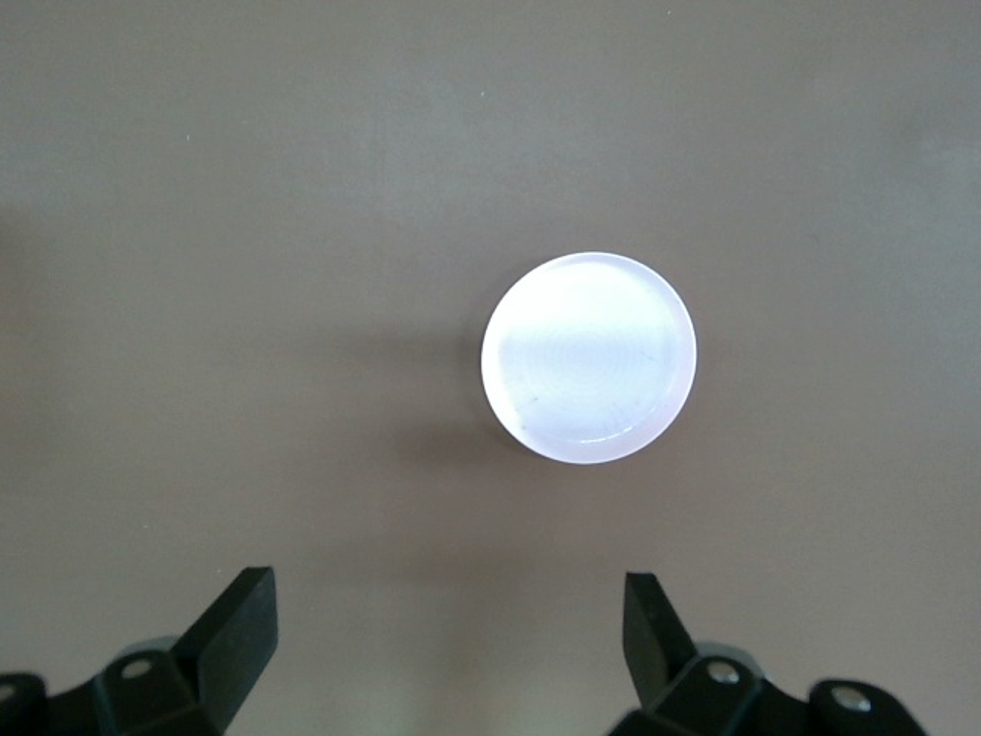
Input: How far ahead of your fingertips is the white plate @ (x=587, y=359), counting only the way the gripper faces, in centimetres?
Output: 36.7 cm.
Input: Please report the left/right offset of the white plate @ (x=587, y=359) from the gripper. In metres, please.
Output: 0.097 m right.
